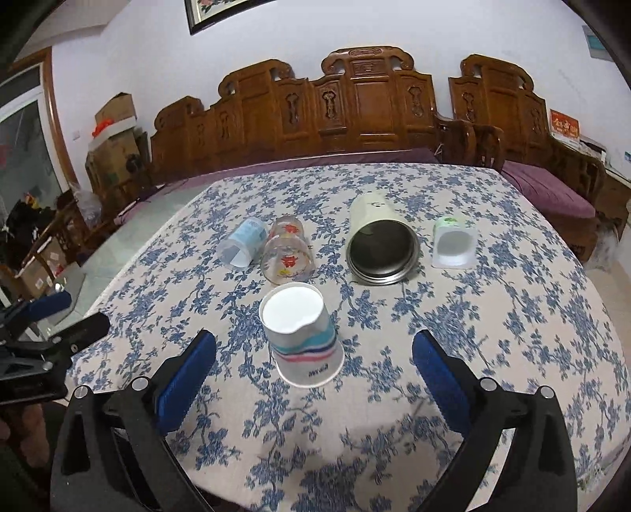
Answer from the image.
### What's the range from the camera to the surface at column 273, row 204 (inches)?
21.9in

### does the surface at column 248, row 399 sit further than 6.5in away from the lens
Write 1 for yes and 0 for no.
1

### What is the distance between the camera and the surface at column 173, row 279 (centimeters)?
38.6cm

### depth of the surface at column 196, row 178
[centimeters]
148.2cm

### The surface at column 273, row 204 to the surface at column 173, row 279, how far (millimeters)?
288mm

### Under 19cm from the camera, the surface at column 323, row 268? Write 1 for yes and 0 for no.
0

